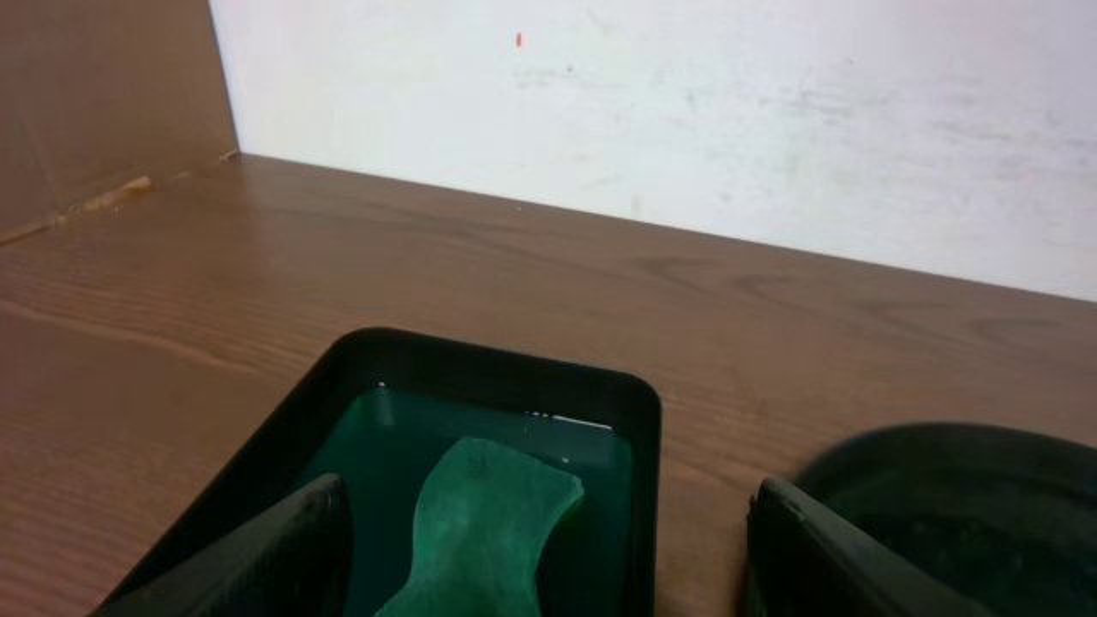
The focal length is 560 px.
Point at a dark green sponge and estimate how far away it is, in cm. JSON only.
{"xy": [497, 497], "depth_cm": 25.0}
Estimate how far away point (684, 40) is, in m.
0.505
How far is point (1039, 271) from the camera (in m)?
0.538
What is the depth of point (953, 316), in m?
0.490
